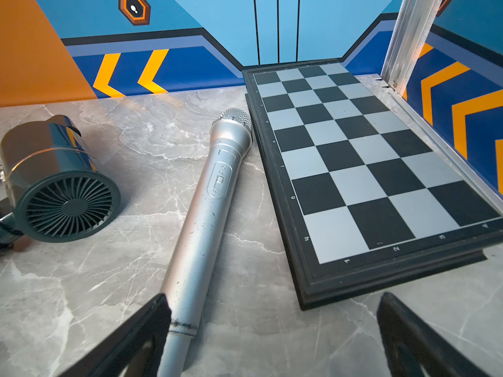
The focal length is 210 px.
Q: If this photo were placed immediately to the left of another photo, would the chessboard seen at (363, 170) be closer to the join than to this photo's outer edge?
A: yes
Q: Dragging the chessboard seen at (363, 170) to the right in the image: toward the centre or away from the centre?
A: away from the centre
